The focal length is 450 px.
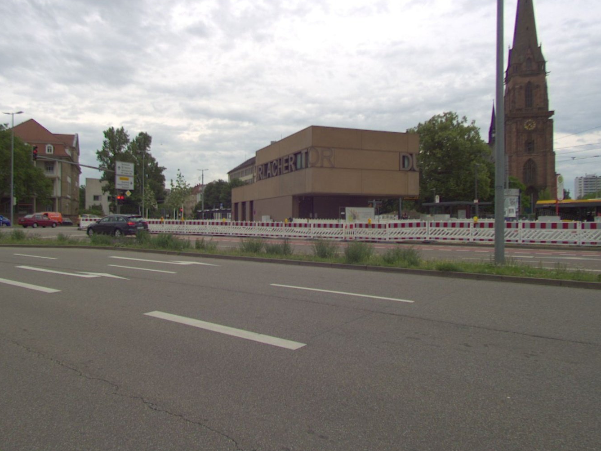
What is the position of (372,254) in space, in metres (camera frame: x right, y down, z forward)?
(2.01, 0.78, 12.95)

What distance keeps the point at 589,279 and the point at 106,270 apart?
35.4 ft

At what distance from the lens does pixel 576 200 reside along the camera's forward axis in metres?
40.4

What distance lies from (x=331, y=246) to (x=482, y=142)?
75.1m

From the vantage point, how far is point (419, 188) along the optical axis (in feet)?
116

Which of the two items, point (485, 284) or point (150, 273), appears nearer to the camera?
point (485, 284)

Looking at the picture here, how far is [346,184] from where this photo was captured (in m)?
32.8

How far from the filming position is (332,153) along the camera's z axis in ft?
106

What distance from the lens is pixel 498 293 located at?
26.6 feet

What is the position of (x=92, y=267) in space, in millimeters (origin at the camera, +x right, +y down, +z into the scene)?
(-5865, 1167, 12184)

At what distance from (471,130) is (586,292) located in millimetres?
79561

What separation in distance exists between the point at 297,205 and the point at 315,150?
5035 mm

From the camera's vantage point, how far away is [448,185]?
271ft

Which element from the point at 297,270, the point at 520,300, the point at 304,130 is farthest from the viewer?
the point at 304,130

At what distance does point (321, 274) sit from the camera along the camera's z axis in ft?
35.9

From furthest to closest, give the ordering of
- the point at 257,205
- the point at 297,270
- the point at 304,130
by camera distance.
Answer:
the point at 257,205
the point at 304,130
the point at 297,270

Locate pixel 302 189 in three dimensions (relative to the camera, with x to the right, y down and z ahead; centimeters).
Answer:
(10, -255, 3327)

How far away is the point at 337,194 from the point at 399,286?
23919 millimetres

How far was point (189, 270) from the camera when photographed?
11577mm

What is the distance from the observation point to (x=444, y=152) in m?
82.0

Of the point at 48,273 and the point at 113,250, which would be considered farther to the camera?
the point at 113,250

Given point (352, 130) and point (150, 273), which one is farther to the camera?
point (352, 130)

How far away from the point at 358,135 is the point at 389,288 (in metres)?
25.7
